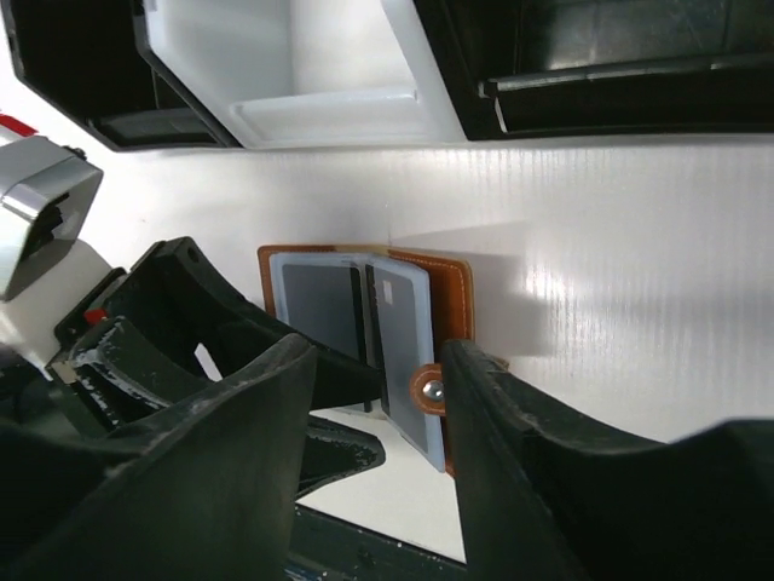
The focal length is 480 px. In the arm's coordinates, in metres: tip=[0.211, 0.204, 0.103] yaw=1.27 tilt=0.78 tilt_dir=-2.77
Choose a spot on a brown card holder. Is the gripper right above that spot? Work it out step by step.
Brown card holder: at (450, 275)
Where the gripper would land: (473, 285)
Gap right in the image ≈ -0.008 m
Gap up in the image ≈ 0.005 m
Image right, in the arm's axes = (cos(yaw), sin(yaw)) = (cos(1.27), sin(1.27)) = (0.296, 0.955)
Image up, in the arm's axes = (-sin(yaw), cos(yaw)) = (-0.955, 0.296)
Move = gap right × image right + gap up × image up = -0.008 × (0.296, 0.955) + 0.005 × (-0.955, 0.296) = (-0.007, -0.006) m
Target = tip + move = (0.211, 0.204) + (-0.007, -0.006) = (0.204, 0.198) m
Length of the move = √((-0.007)² + (-0.006)²) = 0.009 m
Lined up (within 0.02 m)? 0.009 < 0.02, so yes
